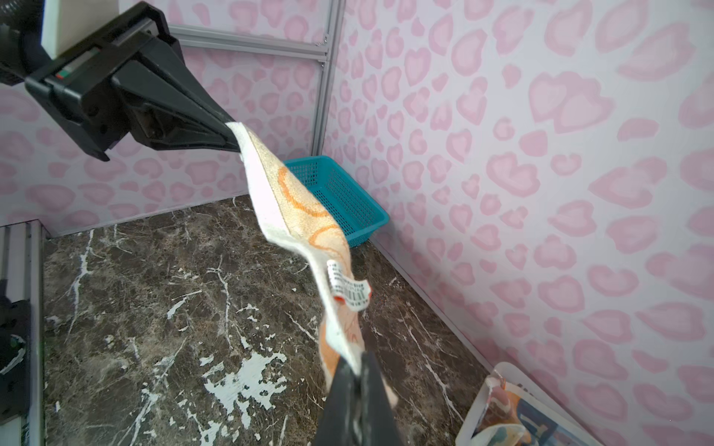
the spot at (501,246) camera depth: 533 millimeters
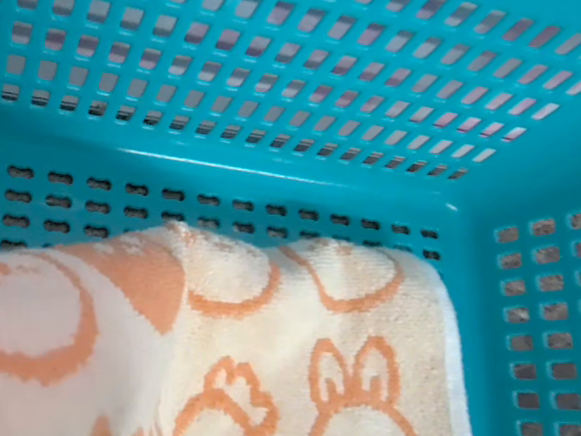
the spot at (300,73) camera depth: 206 millimeters
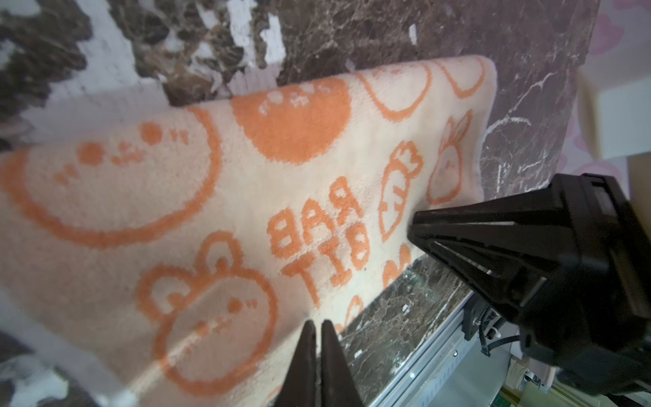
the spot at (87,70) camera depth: 70 millimeters
